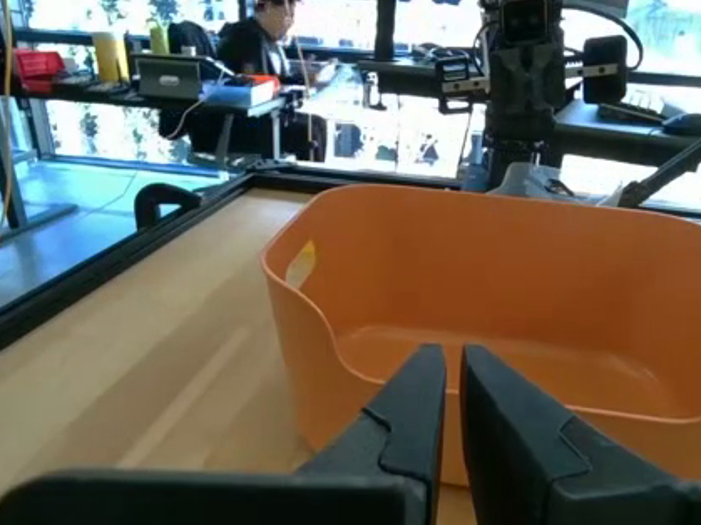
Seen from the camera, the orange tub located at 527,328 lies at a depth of 41.5 cm.
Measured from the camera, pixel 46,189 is 357.3 cm away.
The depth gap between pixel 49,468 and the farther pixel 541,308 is 8.8 cm.
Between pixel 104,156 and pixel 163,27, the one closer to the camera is pixel 163,27.
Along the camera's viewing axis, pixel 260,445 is 33.7 cm out.
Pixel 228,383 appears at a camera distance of 40.2 cm.
